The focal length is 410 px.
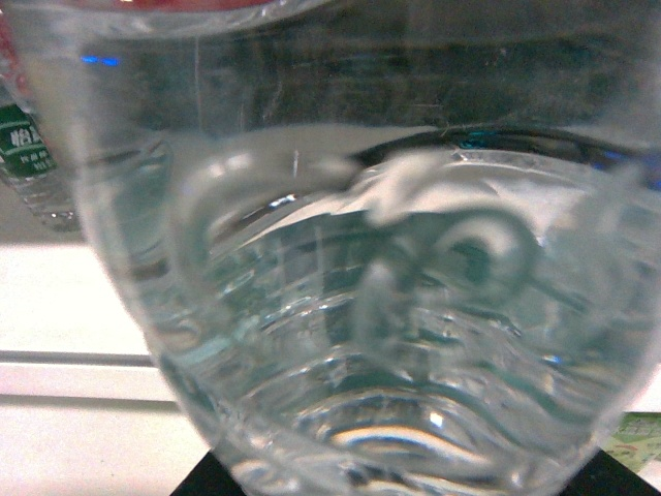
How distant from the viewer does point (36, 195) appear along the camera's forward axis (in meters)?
0.336

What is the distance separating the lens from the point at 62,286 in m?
0.332

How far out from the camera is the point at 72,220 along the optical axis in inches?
14.03

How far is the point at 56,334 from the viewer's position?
0.295m

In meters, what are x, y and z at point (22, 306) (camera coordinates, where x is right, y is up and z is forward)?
(-0.248, -0.038, 0.320)

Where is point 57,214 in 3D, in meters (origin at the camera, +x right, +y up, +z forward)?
(-0.243, 0.037, 0.352)

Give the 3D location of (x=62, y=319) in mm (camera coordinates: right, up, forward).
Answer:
(-206, -46, 305)

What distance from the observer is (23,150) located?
287 mm

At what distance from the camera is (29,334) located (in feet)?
0.979

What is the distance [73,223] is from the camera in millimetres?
360

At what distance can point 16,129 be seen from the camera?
0.269 metres

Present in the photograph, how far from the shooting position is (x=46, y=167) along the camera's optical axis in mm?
304
